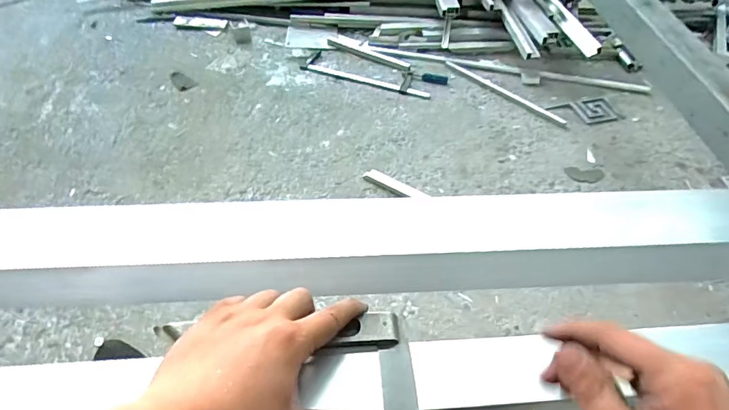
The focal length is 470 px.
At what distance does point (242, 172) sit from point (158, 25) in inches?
41.86

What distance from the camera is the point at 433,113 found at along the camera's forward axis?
5.232 feet

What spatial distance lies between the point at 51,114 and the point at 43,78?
26.9 centimetres

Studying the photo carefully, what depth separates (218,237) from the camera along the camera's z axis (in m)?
1.16

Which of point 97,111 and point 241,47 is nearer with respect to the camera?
point 97,111

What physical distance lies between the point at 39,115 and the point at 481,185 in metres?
1.39

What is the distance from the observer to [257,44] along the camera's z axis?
74.76 inches

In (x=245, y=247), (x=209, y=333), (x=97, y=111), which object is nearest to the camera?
(x=209, y=333)

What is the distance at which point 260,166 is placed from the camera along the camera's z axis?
135.6 cm

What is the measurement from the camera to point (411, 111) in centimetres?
159.9

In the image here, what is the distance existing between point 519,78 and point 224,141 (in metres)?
1.14

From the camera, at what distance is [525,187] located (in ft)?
4.41

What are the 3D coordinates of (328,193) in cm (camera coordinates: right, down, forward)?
(-9.7, -3.2, 128.1)

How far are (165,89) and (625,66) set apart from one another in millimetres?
1751

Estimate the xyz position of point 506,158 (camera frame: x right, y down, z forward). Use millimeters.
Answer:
(438, -143, 1444)

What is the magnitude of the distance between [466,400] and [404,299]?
2.401 ft

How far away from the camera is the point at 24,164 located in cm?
133.6

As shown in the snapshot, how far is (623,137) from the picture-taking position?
5.093 ft

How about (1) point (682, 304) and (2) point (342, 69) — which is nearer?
(1) point (682, 304)

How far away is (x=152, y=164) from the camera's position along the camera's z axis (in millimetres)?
1327

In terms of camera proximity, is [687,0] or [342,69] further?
[687,0]

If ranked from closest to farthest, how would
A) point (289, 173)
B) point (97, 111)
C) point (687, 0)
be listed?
point (289, 173), point (97, 111), point (687, 0)

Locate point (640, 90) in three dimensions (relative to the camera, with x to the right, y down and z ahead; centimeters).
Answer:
(102.8, -42.8, 175.0)
